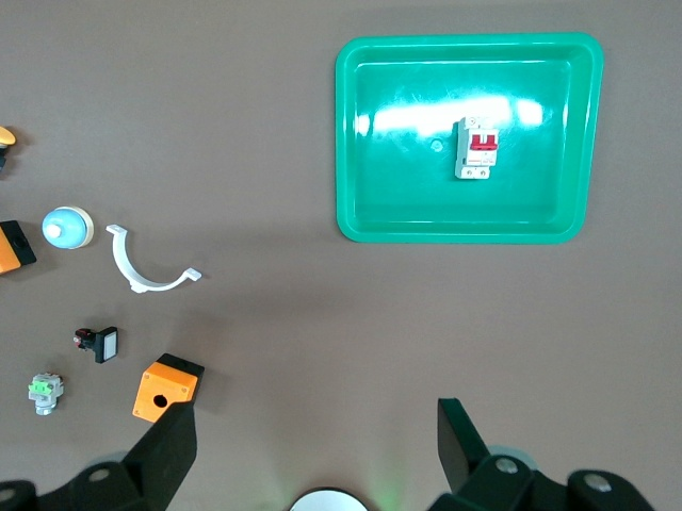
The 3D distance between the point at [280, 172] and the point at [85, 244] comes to 0.324 metres.
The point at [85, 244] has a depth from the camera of 0.625 metres.
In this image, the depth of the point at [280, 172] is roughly 0.584 metres.
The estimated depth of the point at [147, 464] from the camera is 0.114 metres.
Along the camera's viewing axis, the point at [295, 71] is 0.553 metres out.
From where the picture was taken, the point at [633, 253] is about 0.576 metres away.
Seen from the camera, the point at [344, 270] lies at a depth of 0.609 metres.
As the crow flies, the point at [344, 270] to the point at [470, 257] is 0.182 metres.
